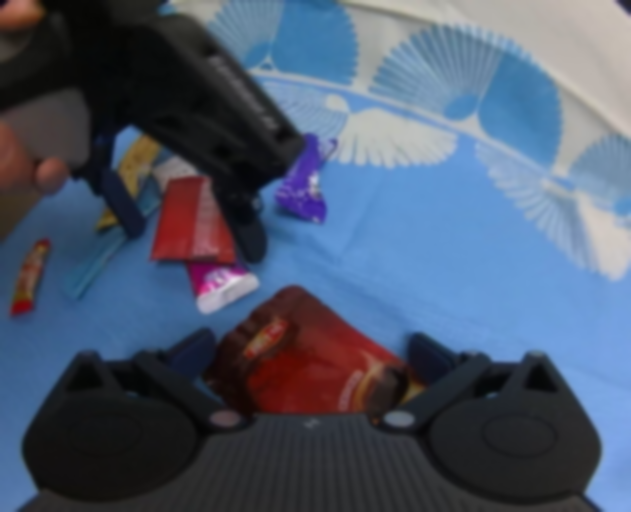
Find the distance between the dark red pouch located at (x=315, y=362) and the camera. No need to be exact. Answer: Around 13 cm.
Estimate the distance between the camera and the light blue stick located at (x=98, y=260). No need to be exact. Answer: Approximately 17 cm.
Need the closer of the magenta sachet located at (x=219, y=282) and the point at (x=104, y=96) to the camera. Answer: The point at (x=104, y=96), it seems.
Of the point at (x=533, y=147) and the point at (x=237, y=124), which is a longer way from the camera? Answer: The point at (x=533, y=147) is further away.
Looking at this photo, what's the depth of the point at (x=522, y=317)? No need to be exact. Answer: It's about 16 cm away.
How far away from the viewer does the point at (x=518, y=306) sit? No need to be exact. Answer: The camera is 16 cm from the point at (x=518, y=306).
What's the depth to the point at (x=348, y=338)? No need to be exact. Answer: The point at (x=348, y=338) sits about 15 cm away.
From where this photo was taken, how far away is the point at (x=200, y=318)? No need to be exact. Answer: It's about 15 cm away.
